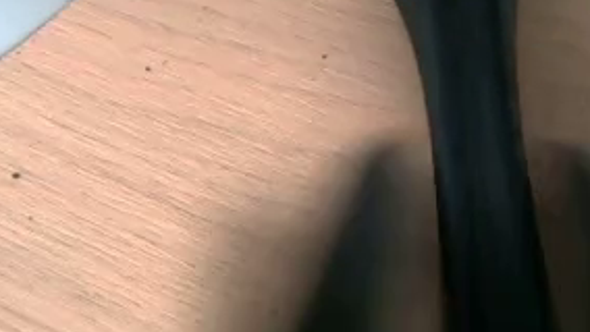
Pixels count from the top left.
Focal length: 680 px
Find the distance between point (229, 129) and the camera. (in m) 0.161 m.
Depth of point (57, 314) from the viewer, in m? 0.150 m.
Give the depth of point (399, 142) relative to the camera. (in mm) 150 mm.
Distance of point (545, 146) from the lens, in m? 0.146 m.
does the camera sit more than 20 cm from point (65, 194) No.
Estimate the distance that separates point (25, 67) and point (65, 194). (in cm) 3.4 cm.
